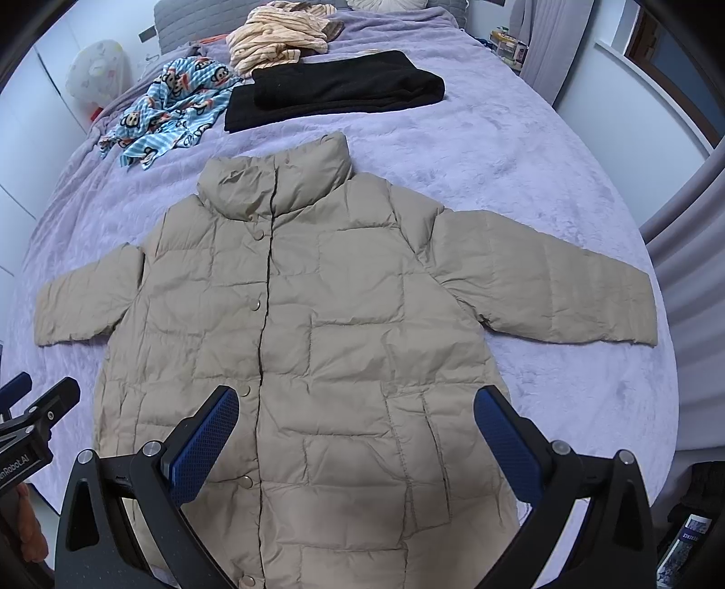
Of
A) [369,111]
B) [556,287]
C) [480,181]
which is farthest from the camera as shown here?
[369,111]

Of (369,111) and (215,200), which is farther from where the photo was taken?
(369,111)

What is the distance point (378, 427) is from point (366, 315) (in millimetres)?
121

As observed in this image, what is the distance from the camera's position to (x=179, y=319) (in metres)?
0.328

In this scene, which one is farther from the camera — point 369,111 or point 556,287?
point 369,111

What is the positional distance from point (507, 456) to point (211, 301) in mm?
361

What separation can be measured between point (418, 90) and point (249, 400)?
0.674m

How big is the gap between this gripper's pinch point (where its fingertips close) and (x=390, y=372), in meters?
0.162

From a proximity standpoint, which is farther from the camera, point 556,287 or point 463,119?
point 463,119

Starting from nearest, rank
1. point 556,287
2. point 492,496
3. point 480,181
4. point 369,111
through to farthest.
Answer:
point 492,496 → point 556,287 → point 480,181 → point 369,111

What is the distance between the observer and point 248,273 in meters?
0.349

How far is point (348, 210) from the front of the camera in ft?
1.162

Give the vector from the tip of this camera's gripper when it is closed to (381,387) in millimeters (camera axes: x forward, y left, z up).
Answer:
(155, -27, -44)

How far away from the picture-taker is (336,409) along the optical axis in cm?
27.2

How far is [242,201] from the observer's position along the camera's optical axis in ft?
1.165

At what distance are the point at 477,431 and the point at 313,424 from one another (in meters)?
0.170

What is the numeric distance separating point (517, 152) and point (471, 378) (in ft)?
1.519

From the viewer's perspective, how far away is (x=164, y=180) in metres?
0.442

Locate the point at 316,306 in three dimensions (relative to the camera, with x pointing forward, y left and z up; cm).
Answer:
(32.3, 4.3, 0.5)

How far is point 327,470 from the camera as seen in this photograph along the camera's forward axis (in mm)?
247

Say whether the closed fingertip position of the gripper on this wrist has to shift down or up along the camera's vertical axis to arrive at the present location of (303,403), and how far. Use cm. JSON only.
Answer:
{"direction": "down", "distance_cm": 6.0}

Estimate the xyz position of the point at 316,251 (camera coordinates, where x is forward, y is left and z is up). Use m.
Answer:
(0.352, 0.048, 0.076)

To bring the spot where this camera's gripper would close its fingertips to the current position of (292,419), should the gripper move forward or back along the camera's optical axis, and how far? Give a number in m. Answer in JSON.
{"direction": "forward", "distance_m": 0.140}

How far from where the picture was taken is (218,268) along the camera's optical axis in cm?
35.3

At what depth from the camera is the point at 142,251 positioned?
1.189 feet

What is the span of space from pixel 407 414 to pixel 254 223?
0.323 metres

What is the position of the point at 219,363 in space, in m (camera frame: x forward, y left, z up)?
(0.300, 0.159, -0.063)
